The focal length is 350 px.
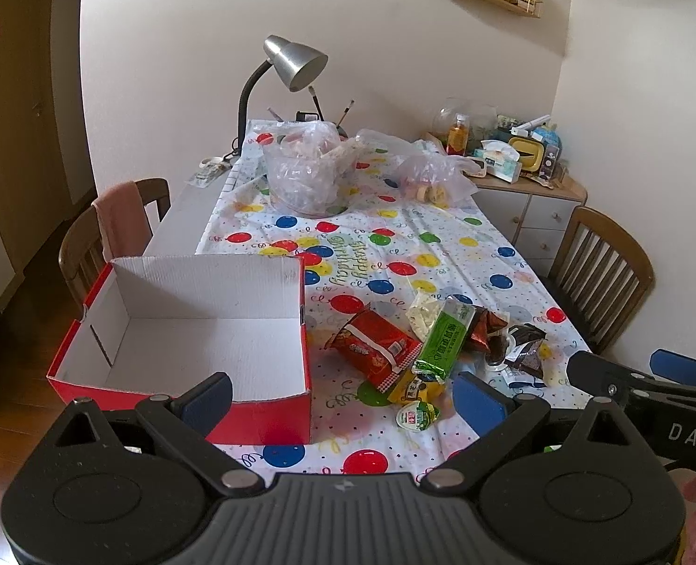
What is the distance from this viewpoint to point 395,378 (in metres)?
0.398

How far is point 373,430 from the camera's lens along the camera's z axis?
0.352m

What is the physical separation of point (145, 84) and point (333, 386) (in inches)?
42.35

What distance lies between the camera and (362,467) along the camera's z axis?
317 mm

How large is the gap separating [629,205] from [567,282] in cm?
38.1

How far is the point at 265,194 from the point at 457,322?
55.9 cm

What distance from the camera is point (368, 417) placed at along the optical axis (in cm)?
36.5

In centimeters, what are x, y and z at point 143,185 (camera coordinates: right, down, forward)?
(-52.9, -25.5, 77.5)

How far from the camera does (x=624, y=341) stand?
0.881 meters

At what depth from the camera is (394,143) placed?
2.347ft

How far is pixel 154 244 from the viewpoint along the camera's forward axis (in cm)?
59.6

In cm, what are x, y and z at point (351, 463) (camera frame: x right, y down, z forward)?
(0.4, 18.1, 32.0)

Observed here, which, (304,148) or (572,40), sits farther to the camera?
(572,40)

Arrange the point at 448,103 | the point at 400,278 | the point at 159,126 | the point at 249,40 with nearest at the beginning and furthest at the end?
the point at 400,278
the point at 249,40
the point at 159,126
the point at 448,103

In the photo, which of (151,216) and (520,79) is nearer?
(151,216)

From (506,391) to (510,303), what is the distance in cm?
19.2

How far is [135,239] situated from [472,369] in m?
0.816

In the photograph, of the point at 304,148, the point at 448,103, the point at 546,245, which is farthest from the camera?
the point at 546,245

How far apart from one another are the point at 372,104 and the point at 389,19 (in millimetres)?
303

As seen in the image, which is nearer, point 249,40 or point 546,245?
point 249,40

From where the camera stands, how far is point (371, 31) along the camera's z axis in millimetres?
894

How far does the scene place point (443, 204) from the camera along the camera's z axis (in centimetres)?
82.4

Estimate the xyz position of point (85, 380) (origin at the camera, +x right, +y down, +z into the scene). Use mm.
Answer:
(-292, 107, 298)
